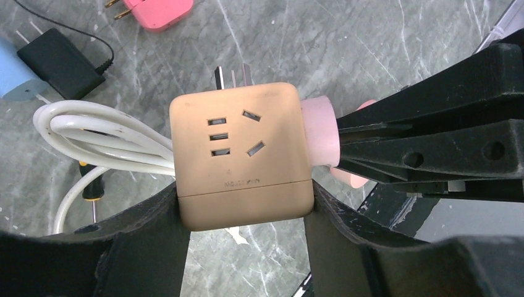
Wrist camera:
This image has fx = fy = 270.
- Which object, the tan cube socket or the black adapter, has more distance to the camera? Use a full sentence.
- In this photo, of the tan cube socket and the black adapter, the more distant one is the black adapter.
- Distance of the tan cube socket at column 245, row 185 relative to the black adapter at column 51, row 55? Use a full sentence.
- The distance of the black adapter at column 51, row 55 from the tan cube socket at column 245, row 185 is about 21.4cm.
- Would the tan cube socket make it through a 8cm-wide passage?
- Yes.
